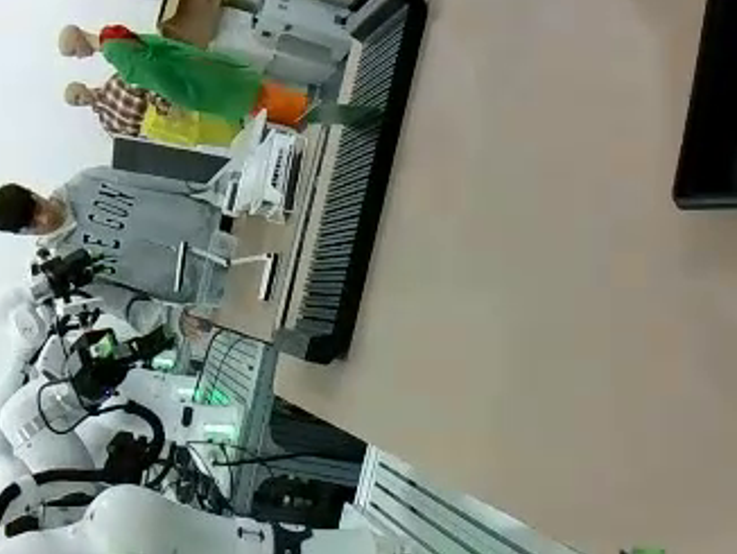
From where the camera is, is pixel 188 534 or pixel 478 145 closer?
pixel 478 145

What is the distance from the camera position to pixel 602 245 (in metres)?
0.51

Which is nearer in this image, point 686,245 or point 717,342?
point 717,342

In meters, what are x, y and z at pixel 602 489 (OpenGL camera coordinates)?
(0.135, -0.120, -0.443)

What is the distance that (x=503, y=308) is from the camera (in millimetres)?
613

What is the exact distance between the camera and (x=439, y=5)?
933 millimetres

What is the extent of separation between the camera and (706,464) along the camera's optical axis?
37.0 cm

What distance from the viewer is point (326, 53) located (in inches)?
215.65

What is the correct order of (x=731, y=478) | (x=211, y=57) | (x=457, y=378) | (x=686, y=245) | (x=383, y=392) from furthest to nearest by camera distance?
(x=211, y=57) > (x=383, y=392) > (x=457, y=378) > (x=686, y=245) > (x=731, y=478)

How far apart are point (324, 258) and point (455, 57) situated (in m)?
0.32

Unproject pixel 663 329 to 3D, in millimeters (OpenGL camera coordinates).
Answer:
(163, -27, -429)

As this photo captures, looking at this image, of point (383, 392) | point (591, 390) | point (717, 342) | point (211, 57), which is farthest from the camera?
point (211, 57)

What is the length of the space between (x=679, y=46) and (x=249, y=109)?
4160mm

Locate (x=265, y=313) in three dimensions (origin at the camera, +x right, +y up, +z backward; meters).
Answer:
(-0.277, -0.096, -2.179)

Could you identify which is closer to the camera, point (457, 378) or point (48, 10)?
point (457, 378)

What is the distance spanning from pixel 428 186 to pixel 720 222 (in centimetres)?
44.3

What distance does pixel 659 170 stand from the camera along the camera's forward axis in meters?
0.47

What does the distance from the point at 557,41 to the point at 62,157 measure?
16.144 feet

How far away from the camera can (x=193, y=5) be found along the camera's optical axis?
5.03 m

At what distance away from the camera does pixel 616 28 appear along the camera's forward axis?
0.55 meters

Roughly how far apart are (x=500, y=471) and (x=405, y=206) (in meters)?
0.39

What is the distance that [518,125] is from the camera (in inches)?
25.96

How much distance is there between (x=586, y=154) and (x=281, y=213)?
5.791 ft
